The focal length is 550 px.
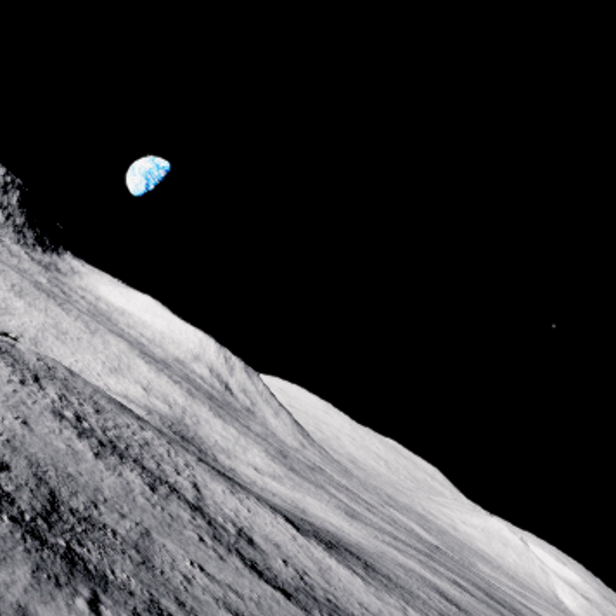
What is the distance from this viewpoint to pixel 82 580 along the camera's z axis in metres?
14.7

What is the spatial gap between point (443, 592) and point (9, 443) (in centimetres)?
6205

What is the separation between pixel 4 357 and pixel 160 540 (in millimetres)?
24183

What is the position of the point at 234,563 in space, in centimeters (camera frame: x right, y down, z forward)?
(-377, 1286, 2655)

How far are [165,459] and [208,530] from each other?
39.2 feet

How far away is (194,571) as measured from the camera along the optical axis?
70.7ft

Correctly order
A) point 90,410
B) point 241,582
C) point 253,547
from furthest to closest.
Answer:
point 90,410 > point 253,547 > point 241,582

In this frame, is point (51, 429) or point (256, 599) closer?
point (256, 599)

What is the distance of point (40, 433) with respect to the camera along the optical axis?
89.7 ft

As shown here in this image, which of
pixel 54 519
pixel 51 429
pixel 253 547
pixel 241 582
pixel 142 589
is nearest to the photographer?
pixel 142 589

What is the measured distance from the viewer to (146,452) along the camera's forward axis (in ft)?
126

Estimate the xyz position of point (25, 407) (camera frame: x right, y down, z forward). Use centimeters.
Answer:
(-1649, 591, 3011)

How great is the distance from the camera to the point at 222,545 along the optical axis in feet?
92.3

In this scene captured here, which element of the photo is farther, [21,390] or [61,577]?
[21,390]

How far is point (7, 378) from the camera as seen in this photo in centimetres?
3403

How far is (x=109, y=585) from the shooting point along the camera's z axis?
50.5 feet

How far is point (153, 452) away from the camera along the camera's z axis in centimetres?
3984

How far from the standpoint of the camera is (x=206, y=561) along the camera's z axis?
942 inches

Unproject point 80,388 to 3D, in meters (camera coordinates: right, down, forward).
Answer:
(-20.15, 7.30, 46.27)

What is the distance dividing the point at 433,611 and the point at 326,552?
12.8 metres

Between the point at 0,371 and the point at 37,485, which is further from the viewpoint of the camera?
the point at 0,371

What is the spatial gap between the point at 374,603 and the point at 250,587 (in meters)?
17.3

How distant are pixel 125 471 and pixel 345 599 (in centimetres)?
1566
